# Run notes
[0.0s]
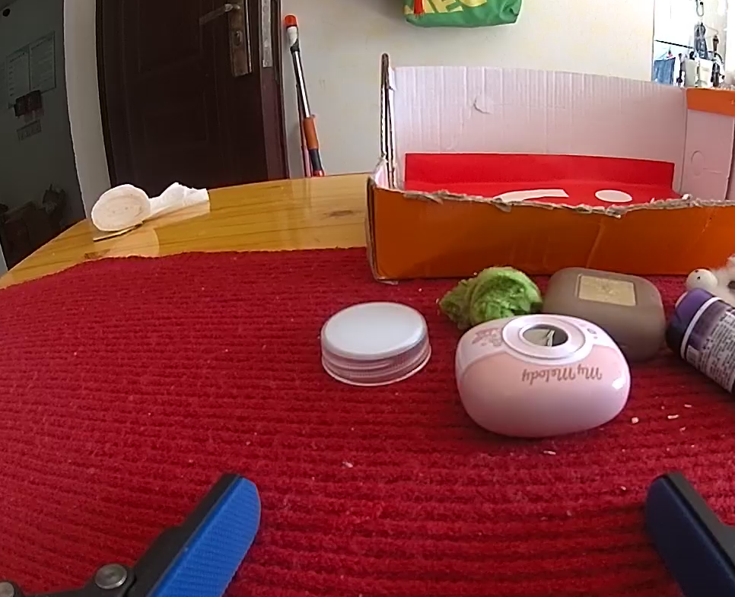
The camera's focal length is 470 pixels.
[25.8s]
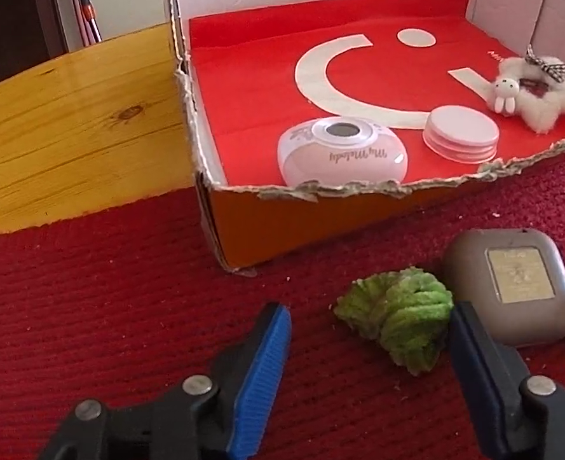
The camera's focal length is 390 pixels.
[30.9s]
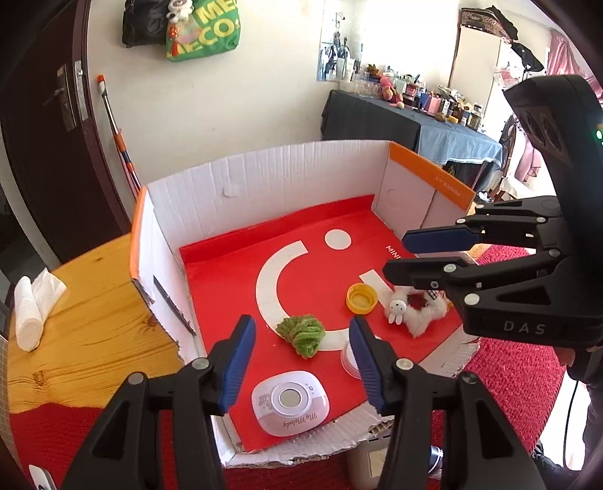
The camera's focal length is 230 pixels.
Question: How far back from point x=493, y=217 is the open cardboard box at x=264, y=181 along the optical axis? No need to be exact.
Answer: 11 cm

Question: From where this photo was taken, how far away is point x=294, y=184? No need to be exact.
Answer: 24 cm

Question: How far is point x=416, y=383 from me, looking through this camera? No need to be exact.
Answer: 6 cm

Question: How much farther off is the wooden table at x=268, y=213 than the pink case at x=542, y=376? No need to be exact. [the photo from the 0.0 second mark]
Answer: 28 cm

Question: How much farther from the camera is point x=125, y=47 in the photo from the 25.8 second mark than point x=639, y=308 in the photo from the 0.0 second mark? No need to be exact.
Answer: 17 cm

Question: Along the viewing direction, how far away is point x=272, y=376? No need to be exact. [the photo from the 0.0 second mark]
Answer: 16 cm

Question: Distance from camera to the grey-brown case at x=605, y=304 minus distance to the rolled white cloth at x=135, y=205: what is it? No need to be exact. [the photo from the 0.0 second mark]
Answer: -26 cm

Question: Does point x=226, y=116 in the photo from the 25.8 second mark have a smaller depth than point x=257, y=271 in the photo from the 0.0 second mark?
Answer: yes

